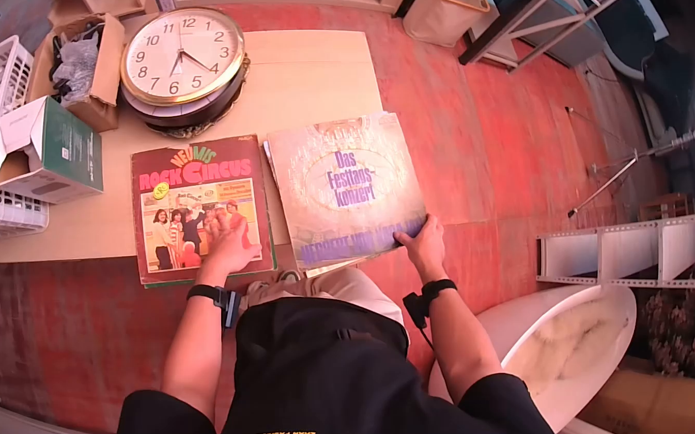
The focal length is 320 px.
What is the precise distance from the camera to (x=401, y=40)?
1.696 m

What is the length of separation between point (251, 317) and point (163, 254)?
0.825ft

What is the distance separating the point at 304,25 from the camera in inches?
61.94

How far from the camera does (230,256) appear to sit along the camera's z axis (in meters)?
0.533

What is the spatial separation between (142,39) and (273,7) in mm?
1221

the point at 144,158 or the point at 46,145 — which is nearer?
the point at 46,145

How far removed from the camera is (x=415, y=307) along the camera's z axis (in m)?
0.573

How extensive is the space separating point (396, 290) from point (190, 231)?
1.103 metres

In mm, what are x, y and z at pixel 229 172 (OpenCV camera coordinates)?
(-263, -100, 676)

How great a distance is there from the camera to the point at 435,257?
0.624 m

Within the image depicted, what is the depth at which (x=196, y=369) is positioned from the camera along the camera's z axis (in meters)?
0.356

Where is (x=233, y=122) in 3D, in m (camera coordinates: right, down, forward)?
(-0.255, -0.219, 0.674)

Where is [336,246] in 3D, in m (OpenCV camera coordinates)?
(-0.023, 0.062, 0.682)

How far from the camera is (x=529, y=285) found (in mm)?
1740

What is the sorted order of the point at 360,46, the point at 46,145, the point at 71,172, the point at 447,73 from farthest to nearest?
the point at 447,73 → the point at 360,46 → the point at 71,172 → the point at 46,145

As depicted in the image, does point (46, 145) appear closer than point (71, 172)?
Yes

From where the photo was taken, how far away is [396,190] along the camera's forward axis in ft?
2.388

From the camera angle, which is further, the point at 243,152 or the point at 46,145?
the point at 243,152

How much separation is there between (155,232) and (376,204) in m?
0.500

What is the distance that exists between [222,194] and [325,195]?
22.8cm

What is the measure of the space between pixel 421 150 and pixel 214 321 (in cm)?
147.0

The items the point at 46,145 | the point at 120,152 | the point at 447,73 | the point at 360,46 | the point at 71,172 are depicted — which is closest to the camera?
the point at 46,145

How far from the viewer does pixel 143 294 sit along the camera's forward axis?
1.234 m
